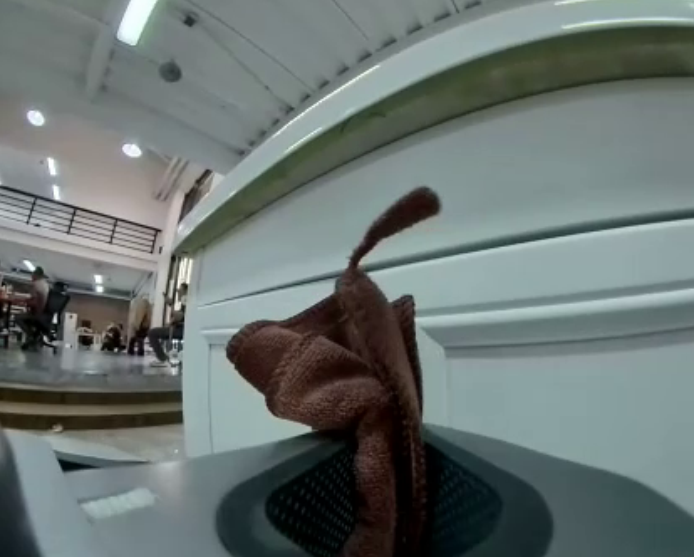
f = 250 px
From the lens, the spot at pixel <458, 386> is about 0.115 metres away.
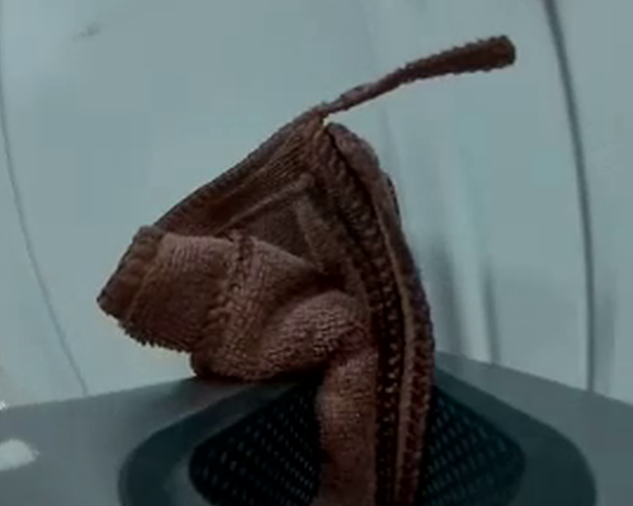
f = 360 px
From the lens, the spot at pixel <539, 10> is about 0.067 metres away.
